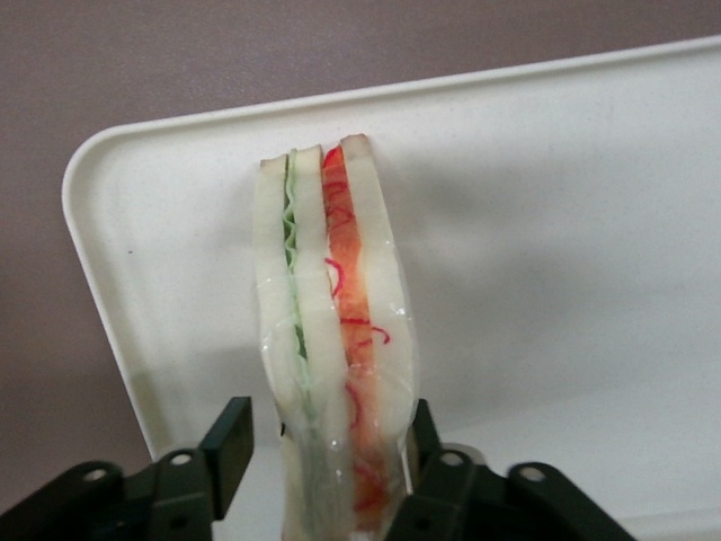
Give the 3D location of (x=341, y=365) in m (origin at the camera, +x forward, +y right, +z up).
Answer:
(0.135, -0.007, -0.028)

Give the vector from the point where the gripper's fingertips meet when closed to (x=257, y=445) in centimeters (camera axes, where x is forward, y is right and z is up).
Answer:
(6.9, -4.4, -3.8)

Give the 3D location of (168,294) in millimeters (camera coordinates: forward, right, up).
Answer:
(205, -92, -9)

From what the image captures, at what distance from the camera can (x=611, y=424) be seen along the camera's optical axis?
0.232m

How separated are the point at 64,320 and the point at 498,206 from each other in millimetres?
212

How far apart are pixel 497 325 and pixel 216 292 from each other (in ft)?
0.444

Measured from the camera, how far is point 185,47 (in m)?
0.174

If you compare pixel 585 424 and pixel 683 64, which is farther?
pixel 585 424

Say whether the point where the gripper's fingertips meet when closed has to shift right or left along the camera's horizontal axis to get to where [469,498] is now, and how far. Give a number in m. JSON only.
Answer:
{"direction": "right", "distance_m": 0.036}

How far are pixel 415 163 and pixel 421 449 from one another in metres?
0.118

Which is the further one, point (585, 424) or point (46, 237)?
point (585, 424)

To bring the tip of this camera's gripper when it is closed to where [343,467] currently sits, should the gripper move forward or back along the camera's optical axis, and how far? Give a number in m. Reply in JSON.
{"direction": "back", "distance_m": 0.038}

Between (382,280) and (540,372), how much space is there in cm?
12.1

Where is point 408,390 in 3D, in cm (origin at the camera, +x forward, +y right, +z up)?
(13.4, 1.4, -3.5)

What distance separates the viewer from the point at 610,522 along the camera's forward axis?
9.0 cm

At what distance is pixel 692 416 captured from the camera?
23.1 centimetres

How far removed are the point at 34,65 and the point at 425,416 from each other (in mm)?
203

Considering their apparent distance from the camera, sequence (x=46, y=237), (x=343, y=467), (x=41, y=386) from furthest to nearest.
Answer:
(x=41, y=386), (x=46, y=237), (x=343, y=467)

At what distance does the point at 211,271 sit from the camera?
0.661 ft

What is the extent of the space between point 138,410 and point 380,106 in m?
0.182

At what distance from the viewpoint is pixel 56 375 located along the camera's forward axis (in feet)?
0.719

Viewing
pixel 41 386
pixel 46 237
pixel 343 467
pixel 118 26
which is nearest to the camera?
pixel 343 467

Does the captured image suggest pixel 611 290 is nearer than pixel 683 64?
No

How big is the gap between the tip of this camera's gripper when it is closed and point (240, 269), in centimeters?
8.1

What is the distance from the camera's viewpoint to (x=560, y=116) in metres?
0.183

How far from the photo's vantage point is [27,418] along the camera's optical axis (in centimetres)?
22.6

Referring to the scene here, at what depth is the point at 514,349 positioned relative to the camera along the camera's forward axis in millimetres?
217
